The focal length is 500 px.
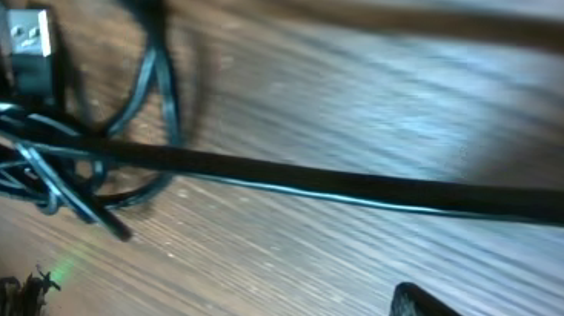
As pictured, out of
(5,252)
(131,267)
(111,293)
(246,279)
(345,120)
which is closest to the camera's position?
(345,120)

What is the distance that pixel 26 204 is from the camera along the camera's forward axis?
0.235 metres

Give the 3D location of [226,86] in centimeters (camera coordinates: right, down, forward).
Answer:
(-1.3, -1.7, 11.6)

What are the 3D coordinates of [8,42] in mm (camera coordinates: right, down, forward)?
(-84, -35, 141)

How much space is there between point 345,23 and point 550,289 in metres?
0.067

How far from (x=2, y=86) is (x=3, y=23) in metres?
0.019

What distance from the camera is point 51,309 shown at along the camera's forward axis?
337mm

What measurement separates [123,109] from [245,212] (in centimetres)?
4.5

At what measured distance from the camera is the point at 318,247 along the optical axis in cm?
13.7

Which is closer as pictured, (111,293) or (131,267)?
(131,267)

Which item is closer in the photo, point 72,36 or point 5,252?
point 72,36

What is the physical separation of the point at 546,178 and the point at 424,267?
0.039m

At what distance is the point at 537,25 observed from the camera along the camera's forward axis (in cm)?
7.7

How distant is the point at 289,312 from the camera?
16.8 centimetres

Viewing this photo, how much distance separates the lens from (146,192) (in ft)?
0.526

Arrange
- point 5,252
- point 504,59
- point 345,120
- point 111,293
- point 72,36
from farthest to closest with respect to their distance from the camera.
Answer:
point 5,252 → point 111,293 → point 72,36 → point 345,120 → point 504,59

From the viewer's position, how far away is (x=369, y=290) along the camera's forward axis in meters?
0.139

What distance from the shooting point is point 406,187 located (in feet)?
0.296

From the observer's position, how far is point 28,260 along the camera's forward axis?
0.294m

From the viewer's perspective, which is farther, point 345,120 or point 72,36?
point 72,36

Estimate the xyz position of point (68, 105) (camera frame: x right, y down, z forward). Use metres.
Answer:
(-0.069, -0.017, 0.154)

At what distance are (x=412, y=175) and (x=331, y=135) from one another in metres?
0.018

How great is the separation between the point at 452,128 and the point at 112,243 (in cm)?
15.9
